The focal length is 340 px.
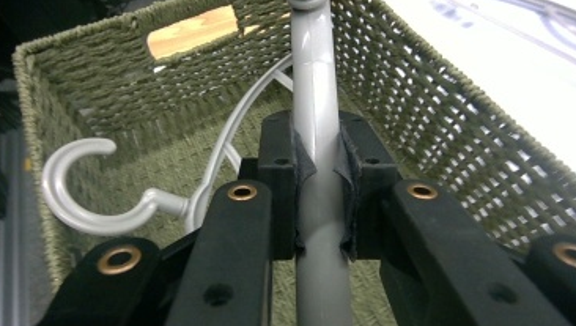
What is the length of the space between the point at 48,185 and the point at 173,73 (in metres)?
0.167

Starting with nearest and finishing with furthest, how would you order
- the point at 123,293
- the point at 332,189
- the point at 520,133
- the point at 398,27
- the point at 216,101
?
the point at 123,293, the point at 332,189, the point at 520,133, the point at 398,27, the point at 216,101

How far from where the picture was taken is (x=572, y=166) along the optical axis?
12.28 inches

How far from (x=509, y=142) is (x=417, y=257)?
17.3 centimetres

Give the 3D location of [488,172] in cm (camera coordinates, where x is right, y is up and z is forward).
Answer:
(13.3, -0.6, 22.5)

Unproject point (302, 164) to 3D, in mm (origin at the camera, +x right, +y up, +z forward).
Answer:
(4, 0, 99)

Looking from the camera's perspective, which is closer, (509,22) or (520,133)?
(520,133)

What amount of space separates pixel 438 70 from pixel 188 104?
24.0cm

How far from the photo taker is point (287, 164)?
8.5 cm

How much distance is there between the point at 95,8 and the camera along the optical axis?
1.442m

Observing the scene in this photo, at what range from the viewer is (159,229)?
292 millimetres

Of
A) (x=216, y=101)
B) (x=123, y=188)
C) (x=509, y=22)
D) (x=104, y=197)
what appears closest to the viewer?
(x=104, y=197)

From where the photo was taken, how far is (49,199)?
17.6 cm

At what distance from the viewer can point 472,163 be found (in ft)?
0.765

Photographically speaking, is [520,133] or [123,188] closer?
[520,133]

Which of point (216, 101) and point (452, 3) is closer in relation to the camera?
point (216, 101)

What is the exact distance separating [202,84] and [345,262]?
28.8 cm

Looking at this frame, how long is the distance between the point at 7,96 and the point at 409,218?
139.2 centimetres

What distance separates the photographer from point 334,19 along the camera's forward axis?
0.316 m

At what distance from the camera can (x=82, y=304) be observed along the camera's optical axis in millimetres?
53

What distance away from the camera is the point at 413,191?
0.259 feet

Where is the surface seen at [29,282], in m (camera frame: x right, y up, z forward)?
(-0.690, -0.319, 0.911)

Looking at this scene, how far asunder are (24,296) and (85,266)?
1.109 metres
